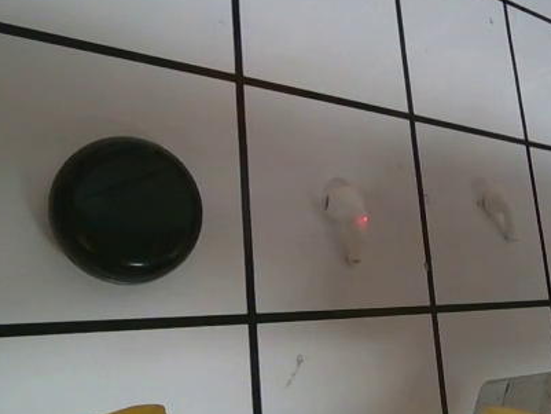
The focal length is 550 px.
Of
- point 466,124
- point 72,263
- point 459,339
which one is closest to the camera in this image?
point 72,263

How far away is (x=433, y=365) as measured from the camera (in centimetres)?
25.1

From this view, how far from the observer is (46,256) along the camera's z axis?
180 mm

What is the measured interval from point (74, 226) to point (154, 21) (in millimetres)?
95

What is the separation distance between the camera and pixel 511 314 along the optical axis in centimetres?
28.8

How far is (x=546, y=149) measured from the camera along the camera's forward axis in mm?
342

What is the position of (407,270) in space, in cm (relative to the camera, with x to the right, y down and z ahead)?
(6.4, 3.0, 25.7)

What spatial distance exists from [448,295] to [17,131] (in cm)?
20.2

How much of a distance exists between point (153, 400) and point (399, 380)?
0.369 ft

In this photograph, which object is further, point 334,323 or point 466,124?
point 466,124

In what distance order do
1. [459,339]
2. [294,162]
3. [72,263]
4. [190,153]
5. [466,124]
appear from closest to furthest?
1. [72,263]
2. [190,153]
3. [294,162]
4. [459,339]
5. [466,124]

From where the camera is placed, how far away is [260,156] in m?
0.230

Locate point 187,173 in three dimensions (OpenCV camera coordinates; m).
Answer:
(-0.030, -0.011, 0.194)

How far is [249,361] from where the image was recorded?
0.675ft

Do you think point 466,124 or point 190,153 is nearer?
point 190,153

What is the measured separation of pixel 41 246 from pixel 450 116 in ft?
0.719

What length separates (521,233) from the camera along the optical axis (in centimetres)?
30.9

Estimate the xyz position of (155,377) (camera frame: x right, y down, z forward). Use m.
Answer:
(-0.041, 0.059, 0.187)

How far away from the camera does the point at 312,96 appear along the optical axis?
9.94 inches

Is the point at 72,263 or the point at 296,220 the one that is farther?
the point at 296,220

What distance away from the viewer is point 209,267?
0.679 feet

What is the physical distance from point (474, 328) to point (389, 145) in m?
0.104

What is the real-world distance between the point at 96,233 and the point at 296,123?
0.352 ft
